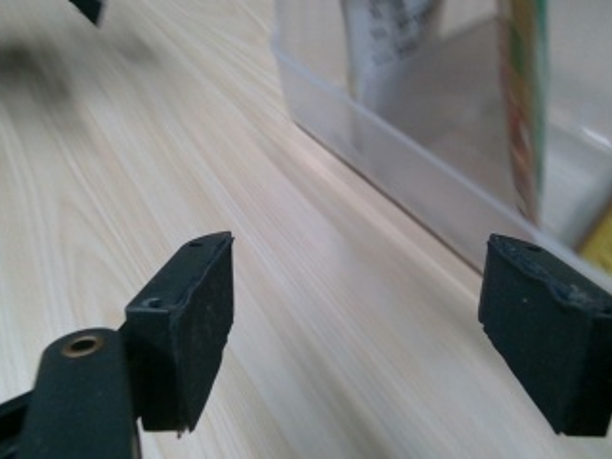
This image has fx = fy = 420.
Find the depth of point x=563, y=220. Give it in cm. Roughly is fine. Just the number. 21
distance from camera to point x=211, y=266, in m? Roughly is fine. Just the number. 0.08
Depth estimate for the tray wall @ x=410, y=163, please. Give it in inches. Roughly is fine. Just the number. 7
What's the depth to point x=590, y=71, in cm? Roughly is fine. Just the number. 23
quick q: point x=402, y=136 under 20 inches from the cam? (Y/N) Y
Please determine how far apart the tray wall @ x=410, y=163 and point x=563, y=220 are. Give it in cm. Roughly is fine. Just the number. 9
